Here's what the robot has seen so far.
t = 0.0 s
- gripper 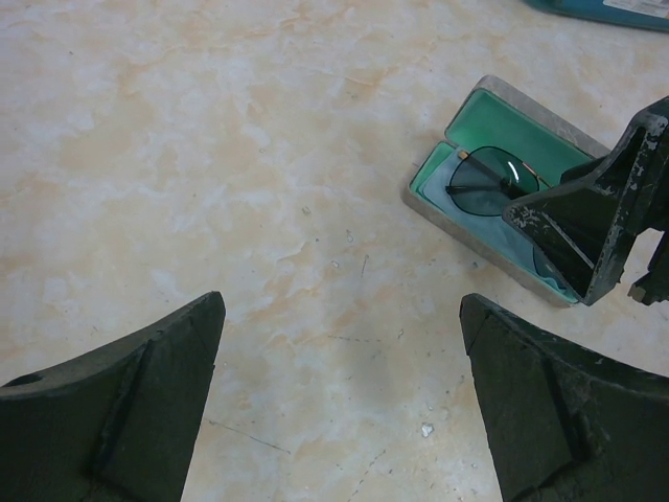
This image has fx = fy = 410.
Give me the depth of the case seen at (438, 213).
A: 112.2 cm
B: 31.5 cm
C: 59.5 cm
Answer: B: 31.5 cm
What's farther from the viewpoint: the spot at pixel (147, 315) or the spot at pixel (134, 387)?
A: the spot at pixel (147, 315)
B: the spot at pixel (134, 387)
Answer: A: the spot at pixel (147, 315)
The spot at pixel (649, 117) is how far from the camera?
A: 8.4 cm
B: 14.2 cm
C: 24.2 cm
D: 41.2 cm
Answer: B: 14.2 cm
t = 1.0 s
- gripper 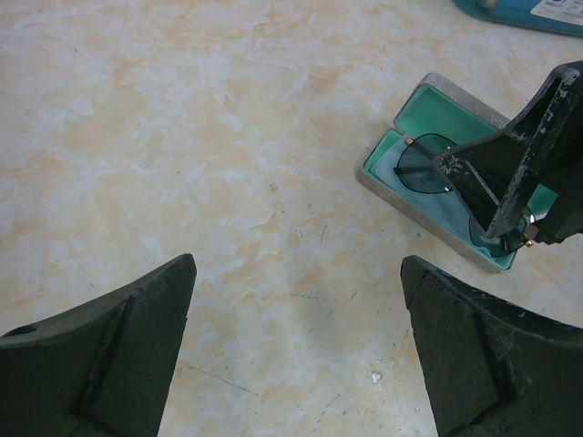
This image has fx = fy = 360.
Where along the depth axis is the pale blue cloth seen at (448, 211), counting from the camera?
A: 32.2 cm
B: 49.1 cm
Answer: A: 32.2 cm
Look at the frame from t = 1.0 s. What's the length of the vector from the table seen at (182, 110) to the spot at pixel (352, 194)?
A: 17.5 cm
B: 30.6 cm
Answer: A: 17.5 cm
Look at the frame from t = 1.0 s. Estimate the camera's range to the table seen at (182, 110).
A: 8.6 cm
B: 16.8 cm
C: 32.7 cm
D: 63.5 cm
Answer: C: 32.7 cm
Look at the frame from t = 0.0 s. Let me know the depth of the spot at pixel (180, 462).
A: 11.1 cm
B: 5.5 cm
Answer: A: 11.1 cm
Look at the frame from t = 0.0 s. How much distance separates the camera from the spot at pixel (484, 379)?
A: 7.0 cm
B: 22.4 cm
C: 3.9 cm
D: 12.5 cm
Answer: D: 12.5 cm
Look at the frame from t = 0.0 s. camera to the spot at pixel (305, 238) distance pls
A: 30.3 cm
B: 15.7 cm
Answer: A: 30.3 cm
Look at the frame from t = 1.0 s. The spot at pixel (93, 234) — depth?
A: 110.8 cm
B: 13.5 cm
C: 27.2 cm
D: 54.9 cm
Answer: C: 27.2 cm
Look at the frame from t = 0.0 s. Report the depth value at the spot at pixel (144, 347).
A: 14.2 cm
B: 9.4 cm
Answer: B: 9.4 cm
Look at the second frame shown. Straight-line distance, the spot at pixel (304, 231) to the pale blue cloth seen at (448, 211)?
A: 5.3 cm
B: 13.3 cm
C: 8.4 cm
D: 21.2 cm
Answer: B: 13.3 cm
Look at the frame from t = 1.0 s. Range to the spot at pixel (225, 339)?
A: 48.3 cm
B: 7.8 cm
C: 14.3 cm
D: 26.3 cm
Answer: D: 26.3 cm
